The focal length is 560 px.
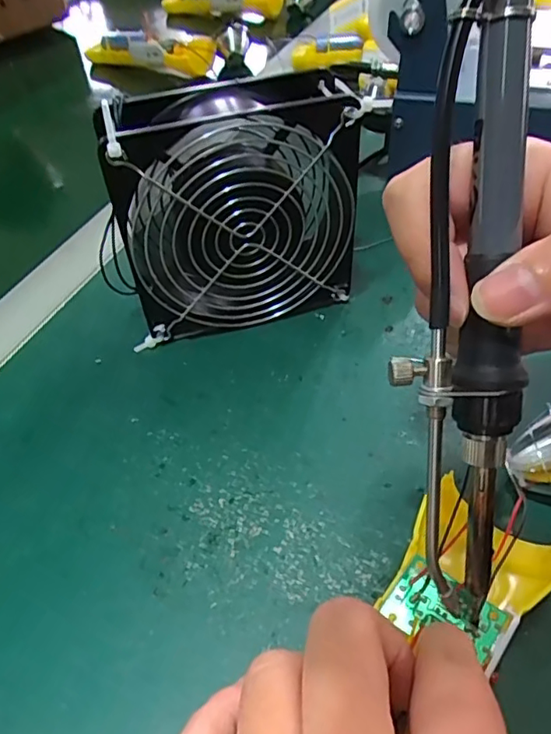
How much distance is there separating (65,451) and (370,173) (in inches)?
11.97

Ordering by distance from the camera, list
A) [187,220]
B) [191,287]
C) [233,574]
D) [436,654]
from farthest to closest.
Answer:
[191,287] > [187,220] > [233,574] > [436,654]

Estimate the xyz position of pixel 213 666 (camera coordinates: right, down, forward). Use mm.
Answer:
(-23, 113, 209)

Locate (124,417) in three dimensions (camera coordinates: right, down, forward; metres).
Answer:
(-0.078, 0.026, 0.287)

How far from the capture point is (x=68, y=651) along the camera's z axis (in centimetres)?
21.3

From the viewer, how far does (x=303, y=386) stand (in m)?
0.29

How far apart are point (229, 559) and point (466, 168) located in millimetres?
174

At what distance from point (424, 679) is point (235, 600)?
0.10m

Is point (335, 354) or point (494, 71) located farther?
point (335, 354)

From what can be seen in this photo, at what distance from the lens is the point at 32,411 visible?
0.29 m

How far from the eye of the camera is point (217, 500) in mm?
253

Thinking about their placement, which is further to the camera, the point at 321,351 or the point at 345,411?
the point at 321,351

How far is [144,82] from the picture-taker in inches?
25.21

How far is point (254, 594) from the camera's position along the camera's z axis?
0.737 ft

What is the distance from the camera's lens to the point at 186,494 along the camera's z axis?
25.6cm

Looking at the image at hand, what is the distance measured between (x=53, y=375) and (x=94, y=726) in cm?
17.7

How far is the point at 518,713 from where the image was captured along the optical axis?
192 mm

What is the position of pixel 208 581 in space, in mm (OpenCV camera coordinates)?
(-28, 88, 229)

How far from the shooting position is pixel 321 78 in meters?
0.27

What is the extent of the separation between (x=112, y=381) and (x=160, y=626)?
0.14 metres

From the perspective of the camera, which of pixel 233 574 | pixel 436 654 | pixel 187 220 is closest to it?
pixel 436 654

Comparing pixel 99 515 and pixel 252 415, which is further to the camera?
pixel 252 415

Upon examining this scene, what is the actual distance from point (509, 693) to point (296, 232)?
220mm
